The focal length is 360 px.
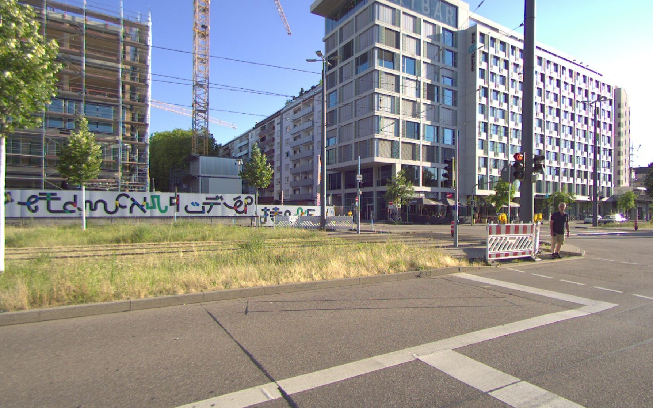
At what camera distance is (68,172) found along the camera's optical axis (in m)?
19.2

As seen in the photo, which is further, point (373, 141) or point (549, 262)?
point (373, 141)

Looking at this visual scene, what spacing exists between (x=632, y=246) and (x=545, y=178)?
212 feet

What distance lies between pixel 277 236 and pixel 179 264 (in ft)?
32.4

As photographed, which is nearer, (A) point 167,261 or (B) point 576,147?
(A) point 167,261

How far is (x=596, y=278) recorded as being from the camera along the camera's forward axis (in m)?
7.84

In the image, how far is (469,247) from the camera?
13.0 metres

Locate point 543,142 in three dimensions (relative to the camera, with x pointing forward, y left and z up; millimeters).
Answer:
(69934, -42097, 11465)

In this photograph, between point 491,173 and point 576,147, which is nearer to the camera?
point 491,173

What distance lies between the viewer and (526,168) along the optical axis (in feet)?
37.1

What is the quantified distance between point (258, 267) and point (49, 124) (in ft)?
128

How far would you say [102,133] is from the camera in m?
37.6

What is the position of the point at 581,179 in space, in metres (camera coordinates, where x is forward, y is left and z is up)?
(78.02, -55.31, 5.07)

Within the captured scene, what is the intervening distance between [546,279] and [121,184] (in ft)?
129

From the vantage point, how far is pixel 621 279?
25.8 feet

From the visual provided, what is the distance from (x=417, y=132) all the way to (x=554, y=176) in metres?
36.1

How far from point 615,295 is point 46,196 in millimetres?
35081

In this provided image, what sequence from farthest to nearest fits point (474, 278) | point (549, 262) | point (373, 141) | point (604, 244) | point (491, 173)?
point (491, 173) → point (373, 141) → point (604, 244) → point (549, 262) → point (474, 278)

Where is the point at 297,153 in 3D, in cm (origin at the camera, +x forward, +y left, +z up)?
(7939, 637, 1077)

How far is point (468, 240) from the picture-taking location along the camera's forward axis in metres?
15.7

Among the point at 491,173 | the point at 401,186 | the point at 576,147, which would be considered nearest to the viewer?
the point at 401,186

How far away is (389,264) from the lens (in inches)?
331

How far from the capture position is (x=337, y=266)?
25.2ft
